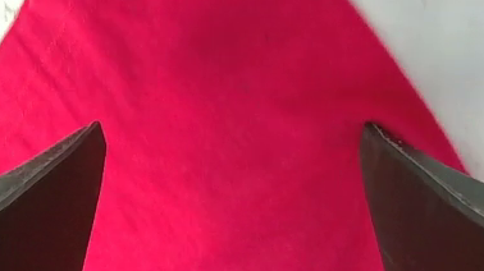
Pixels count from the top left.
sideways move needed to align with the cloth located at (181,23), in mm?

left by 17 mm

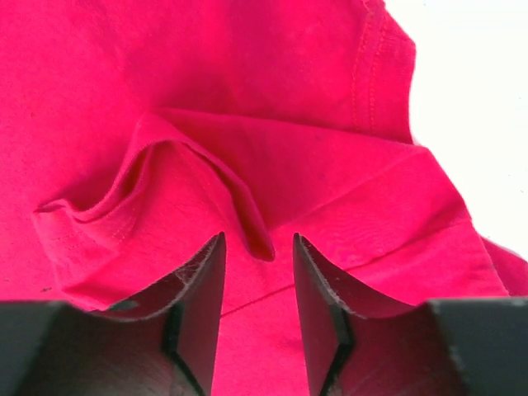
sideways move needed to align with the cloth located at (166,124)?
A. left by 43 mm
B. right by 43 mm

A

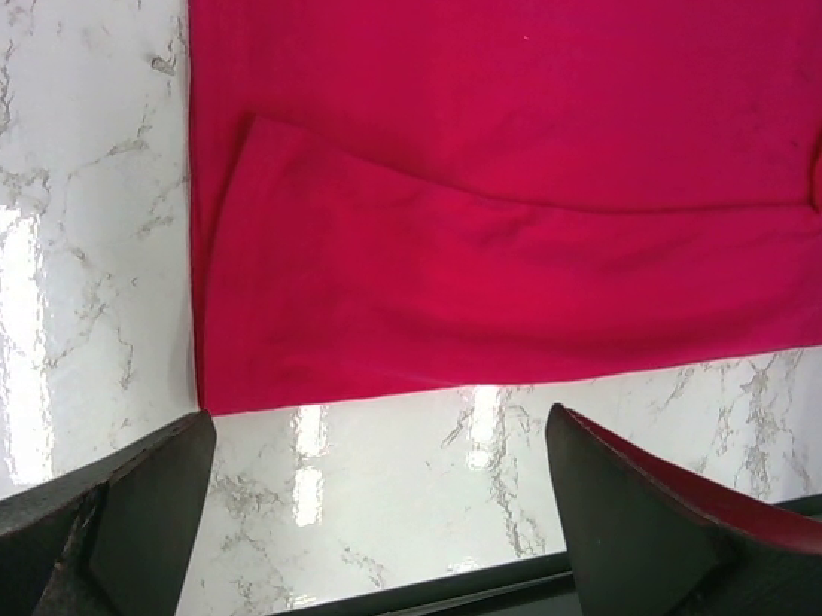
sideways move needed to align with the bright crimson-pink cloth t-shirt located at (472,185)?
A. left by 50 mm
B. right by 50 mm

B

